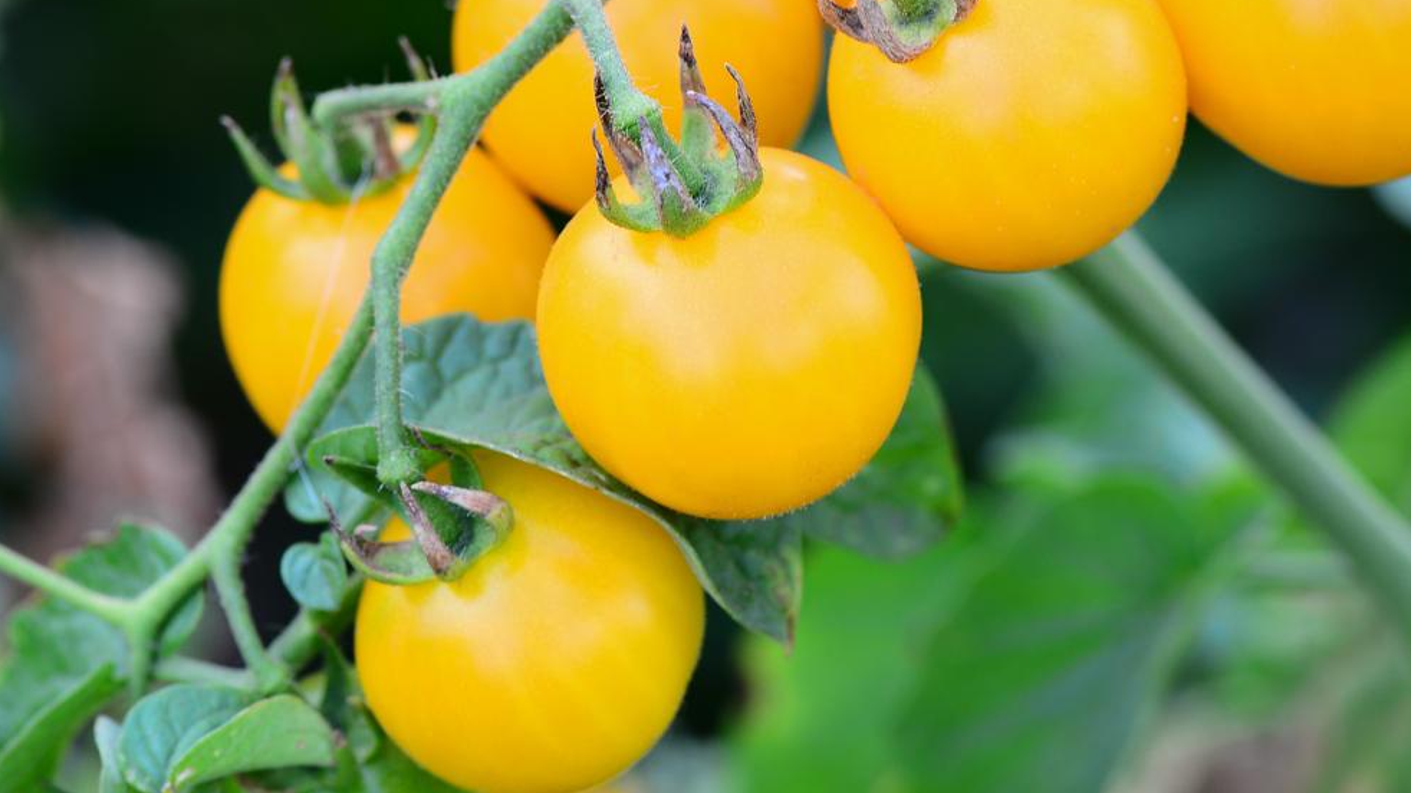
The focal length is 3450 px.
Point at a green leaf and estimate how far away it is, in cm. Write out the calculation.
Location: (530, 430)
Edge pixels: (364, 361), (801, 595)
Size in pixels = √((801 - 364)² + (595 - 361)²) = 496 px
Real size ≈ 3.8 cm
Depth = focal length · real size / size in pixels = 3450 · 3.8 / 496 = 26.4 cm
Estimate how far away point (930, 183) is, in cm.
25.3
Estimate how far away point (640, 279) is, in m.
0.249
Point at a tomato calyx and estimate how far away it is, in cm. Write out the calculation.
Location: (332, 147)
Edge pixels: (236, 151), (433, 135)
Size in pixels = √((433 - 236)² + (151 - 135)²) = 198 px
Real size ≈ 1.6 cm
Depth = focal length · real size / size in pixels = 3450 · 1.6 / 198 = 27.9 cm
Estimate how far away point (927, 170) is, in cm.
25.3
